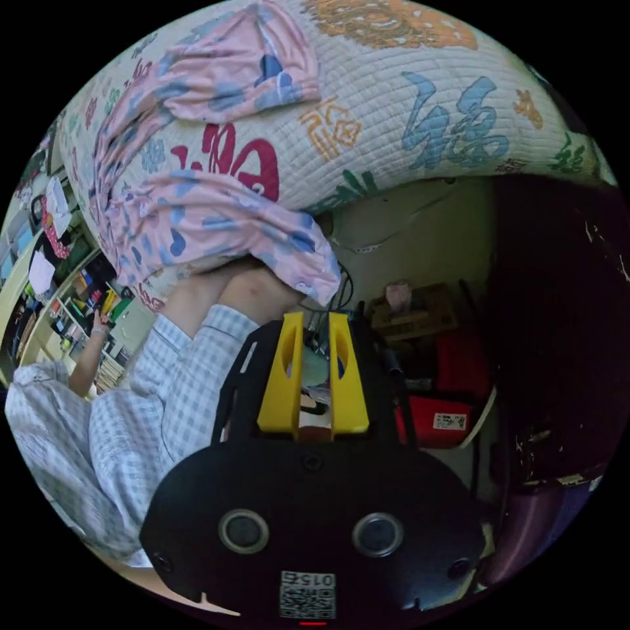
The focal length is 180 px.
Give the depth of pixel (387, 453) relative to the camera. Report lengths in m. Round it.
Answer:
approx. 0.05 m
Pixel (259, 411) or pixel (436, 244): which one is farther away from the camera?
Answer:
pixel (436, 244)
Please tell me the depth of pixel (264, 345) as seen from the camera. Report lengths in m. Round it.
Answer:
approx. 0.09 m
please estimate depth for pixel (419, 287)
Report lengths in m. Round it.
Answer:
approx. 0.68 m
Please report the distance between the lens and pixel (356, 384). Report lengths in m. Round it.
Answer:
approx. 0.07 m
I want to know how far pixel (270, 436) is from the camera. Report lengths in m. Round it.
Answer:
approx. 0.06 m
